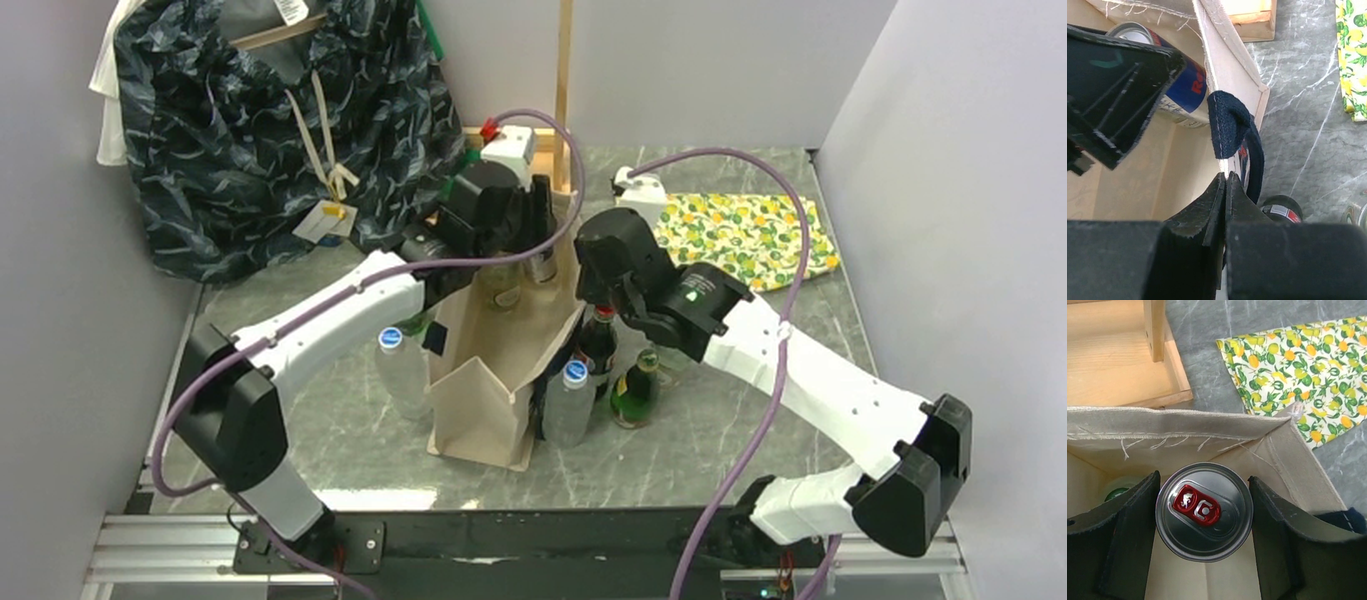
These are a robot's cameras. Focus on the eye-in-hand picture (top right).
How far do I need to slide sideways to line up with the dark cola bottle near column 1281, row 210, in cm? Roughly 4.8 centimeters to the right.
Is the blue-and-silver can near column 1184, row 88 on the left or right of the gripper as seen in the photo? The answer is left.
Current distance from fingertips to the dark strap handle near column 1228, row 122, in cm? The gap is 3.8 centimeters.
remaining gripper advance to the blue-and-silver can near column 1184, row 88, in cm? 8.5 centimeters ahead.
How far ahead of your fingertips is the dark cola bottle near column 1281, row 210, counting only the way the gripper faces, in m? The dark cola bottle near column 1281, row 210 is 0.024 meters ahead.
